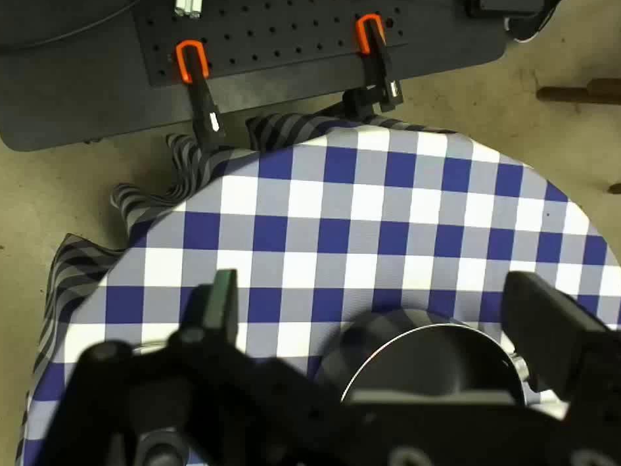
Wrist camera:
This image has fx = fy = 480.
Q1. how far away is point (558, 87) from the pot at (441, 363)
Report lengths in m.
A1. 1.39m

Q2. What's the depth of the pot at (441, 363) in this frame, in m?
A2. 0.64m

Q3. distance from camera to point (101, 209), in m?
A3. 1.25m

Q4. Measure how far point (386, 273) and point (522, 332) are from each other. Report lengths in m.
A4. 0.48m

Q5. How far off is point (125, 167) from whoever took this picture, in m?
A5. 1.25m

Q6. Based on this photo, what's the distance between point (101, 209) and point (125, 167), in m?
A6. 0.13m

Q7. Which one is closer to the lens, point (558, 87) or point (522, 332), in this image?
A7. point (522, 332)

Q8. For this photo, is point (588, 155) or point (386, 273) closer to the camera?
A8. point (386, 273)

